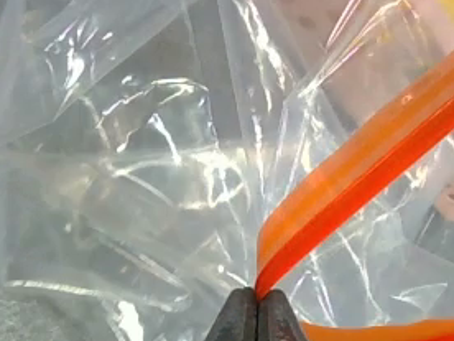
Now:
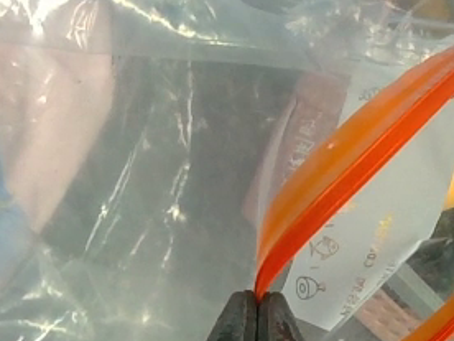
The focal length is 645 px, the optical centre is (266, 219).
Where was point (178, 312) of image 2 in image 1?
[118, 132]
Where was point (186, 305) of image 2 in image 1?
[132, 123]
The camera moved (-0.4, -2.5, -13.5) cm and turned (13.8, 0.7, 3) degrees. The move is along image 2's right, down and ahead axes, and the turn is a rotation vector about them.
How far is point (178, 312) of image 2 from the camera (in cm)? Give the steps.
Same point in image 1: (118, 132)
Lens distortion: small
With the camera's turn undone = (118, 132) rotated by (-13.8, -0.7, -3) degrees = (110, 296)
Disparity in x = 110 - 178 = -68 px
Pixels from centre = 110 - 266 = -156 px
Depth = (focal length · move right - pixels from centre · move ahead) / disparity = (645 · (-0.4) - (-156) · (-13.5)) / (-68) = (-258 - 2106) / (-68) = -2364 / (-68) = 34.8 cm
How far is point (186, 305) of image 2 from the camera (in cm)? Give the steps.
Same point in image 1: (132, 123)
Lens distortion: small
With the camera's turn undone = (132, 123) rotated by (-13.8, -0.7, -3) degrees = (124, 286)
Disparity in x = 124 - 186 = -62 px
Pixels from centre = 124 - 266 = -142 px
Depth = (focal length · move right - pixels from centre · move ahead) / disparity = (645 · (-0.4) - (-142) · (-13.5)) / (-62) = (-258 - 1917) / (-62) = -2175 / (-62) = 35.1 cm
